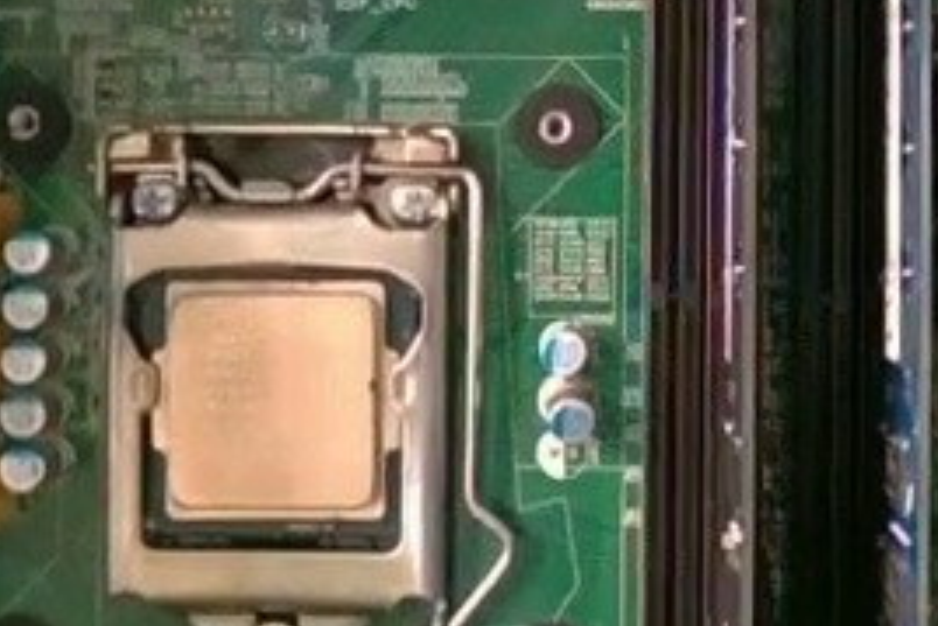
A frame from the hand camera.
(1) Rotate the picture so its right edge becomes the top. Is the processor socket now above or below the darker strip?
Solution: below
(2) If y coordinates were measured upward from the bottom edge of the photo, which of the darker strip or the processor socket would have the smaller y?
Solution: the processor socket
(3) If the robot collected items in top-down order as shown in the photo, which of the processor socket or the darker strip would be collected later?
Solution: the processor socket
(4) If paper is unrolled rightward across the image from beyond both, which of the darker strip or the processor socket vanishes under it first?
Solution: the processor socket
